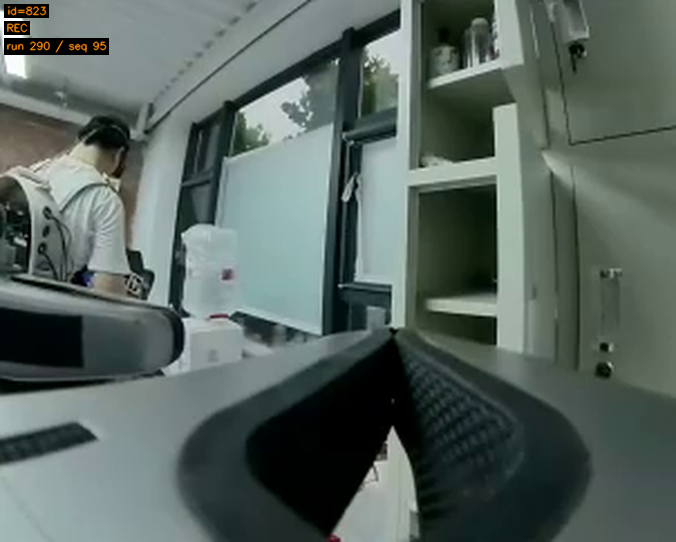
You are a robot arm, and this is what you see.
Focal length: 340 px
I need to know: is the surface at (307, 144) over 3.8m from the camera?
nope

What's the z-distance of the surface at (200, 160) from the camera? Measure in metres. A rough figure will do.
Roughly 3.6m.

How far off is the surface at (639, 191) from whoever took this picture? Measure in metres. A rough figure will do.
It's about 0.3m away.

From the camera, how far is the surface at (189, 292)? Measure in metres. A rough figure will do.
That's 1.8m.

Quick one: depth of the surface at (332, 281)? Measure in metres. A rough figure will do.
I'd say 1.8m.

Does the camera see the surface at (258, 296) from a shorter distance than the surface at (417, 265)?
nope

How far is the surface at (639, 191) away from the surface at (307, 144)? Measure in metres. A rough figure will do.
2.0m or so.

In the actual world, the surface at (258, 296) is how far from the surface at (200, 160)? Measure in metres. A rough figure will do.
2.0m or so.

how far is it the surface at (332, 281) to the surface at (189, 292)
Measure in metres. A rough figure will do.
The distance is about 0.7m.

